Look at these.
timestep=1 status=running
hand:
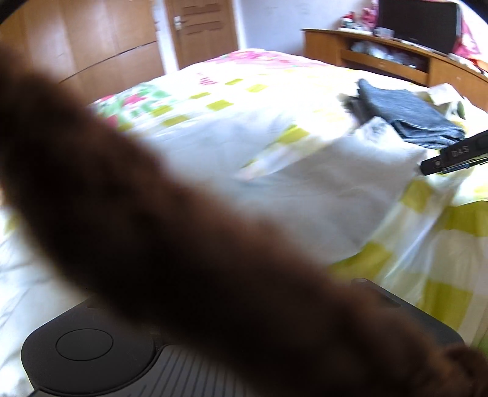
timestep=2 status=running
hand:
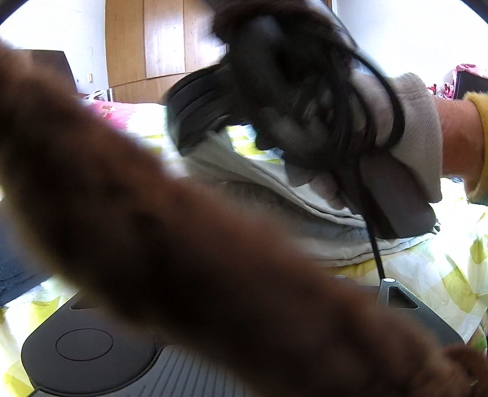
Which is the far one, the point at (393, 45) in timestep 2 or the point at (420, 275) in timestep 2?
point at (393, 45) in timestep 2
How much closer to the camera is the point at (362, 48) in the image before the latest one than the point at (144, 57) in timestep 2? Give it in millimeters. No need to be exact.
735
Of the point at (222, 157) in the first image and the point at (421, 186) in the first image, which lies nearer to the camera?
point at (421, 186) in the first image
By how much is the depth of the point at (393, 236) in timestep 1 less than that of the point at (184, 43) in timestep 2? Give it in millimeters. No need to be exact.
1595
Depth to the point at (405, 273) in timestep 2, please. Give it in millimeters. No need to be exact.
188
